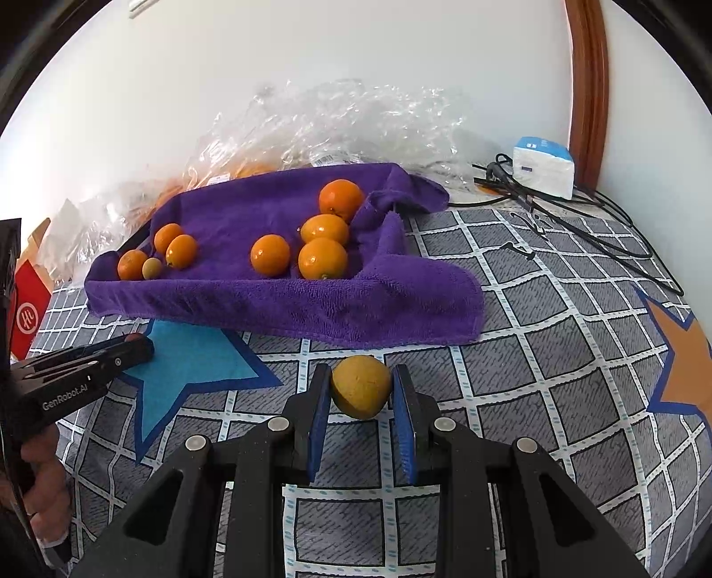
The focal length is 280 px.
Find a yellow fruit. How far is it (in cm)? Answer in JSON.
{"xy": [361, 386], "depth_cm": 10.7}
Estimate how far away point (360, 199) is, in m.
0.227
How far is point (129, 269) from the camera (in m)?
0.211
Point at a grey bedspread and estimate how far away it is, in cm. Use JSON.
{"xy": [556, 356], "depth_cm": 12.5}
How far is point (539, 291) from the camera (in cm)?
15.6
